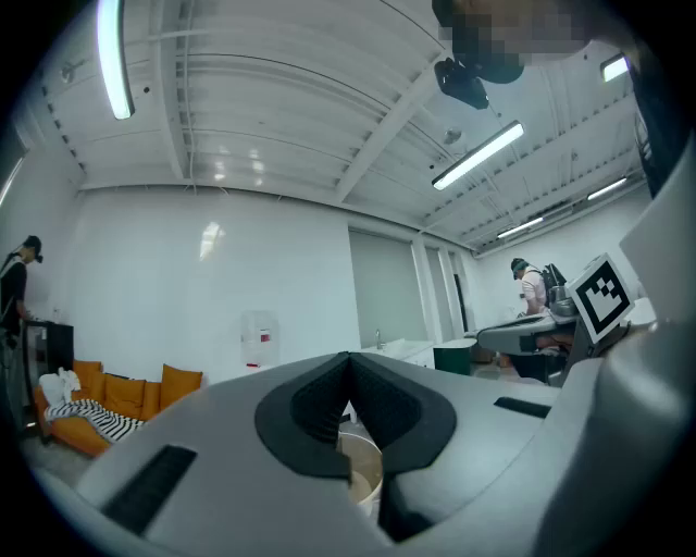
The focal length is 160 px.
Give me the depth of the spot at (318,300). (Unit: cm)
I'd say 179.8cm.

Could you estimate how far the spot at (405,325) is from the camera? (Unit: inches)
Close to 101.4in.

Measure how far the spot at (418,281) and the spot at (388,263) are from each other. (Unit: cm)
That's roughly 80.1cm.

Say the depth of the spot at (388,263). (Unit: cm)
Maybe 277.4cm.

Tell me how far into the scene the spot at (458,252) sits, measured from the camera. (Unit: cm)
It's about 403.7cm away.

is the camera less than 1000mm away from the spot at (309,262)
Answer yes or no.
No.

